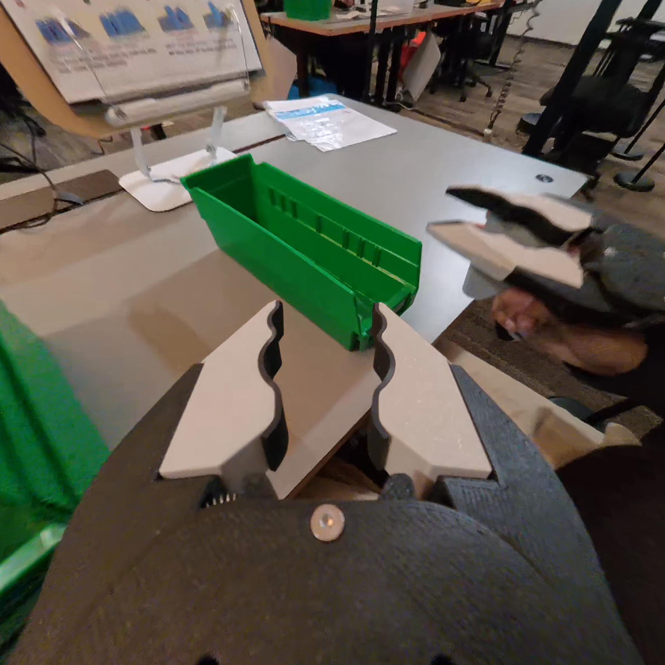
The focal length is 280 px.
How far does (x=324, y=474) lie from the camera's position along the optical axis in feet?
1.32

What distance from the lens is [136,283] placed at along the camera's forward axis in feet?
1.22

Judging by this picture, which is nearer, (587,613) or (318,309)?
(587,613)

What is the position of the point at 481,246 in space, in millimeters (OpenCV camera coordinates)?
(100, -58, 188)

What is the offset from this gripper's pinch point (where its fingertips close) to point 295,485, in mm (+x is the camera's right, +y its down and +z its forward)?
(-31, 143, 83)

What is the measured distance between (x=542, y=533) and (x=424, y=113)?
372.9 cm

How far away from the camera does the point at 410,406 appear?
0.08 meters

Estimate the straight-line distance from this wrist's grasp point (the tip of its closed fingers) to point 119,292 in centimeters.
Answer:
34.9

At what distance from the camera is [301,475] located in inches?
9.44

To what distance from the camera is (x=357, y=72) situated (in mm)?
2423

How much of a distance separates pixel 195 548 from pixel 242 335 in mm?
70

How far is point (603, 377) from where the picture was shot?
228mm

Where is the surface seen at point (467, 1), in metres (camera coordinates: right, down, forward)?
(1.324, -3.248, 2.738)

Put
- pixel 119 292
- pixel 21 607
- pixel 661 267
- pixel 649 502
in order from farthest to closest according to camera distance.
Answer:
1. pixel 119 292
2. pixel 649 502
3. pixel 661 267
4. pixel 21 607

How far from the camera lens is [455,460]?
0.07 metres

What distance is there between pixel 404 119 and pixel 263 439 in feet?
3.08

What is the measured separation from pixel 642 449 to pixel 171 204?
70.3 centimetres

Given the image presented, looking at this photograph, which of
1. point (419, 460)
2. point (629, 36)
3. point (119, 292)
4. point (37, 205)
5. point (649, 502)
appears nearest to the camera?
point (419, 460)

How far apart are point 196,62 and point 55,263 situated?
346 mm

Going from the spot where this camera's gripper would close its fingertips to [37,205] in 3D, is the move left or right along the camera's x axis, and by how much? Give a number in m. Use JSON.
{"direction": "left", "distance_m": 0.503}

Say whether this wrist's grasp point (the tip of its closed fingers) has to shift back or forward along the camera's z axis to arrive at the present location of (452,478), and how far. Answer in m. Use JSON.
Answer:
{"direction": "back", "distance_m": 0.091}

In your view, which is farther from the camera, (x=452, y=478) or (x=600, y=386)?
(x=600, y=386)

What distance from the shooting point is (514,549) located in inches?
1.93

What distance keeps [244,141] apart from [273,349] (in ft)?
2.39

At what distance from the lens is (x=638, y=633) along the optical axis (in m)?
0.15

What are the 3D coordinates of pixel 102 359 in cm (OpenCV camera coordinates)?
(-25.0, 2.9, 30.4)

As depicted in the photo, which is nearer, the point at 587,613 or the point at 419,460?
the point at 587,613
